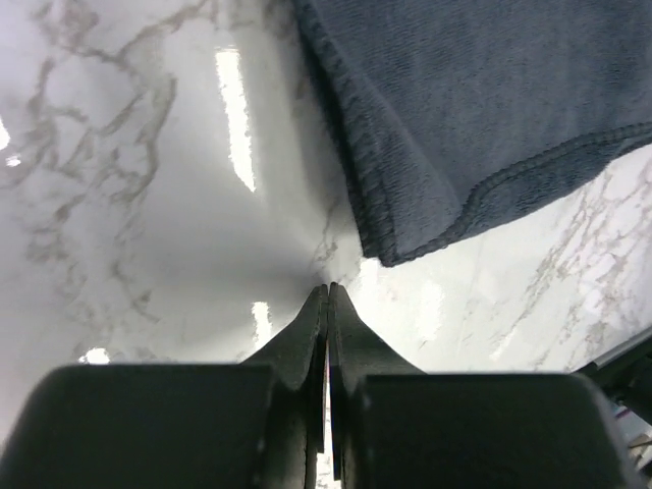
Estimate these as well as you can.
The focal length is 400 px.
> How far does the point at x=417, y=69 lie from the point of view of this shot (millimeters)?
119 mm.
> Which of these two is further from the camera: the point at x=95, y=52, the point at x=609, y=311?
The point at x=609, y=311.
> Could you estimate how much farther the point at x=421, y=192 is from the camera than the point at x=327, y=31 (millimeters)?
22 mm.
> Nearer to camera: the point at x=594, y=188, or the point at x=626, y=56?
The point at x=626, y=56.
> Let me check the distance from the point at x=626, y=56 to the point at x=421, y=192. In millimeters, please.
110 mm.
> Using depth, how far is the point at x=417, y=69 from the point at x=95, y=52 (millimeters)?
85 mm.
